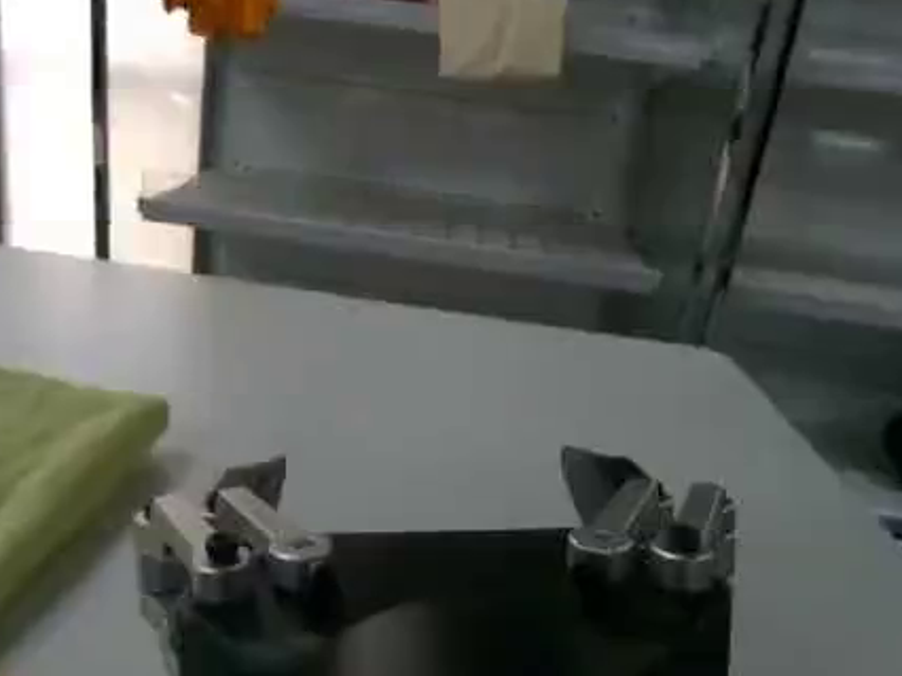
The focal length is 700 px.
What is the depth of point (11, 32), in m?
1.744
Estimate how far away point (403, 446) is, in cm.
42.5
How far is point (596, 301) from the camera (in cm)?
155.5
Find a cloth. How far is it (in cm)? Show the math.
Pixel: (500, 9)
Edge pixels: (439, 25), (564, 25)
Size in pixels = 564 − 439 = 125 px
True size ≈ 19.1 cm
Depth = focal length × true size / size in pixels = 700 × 19.1 / 125 = 107.0 cm
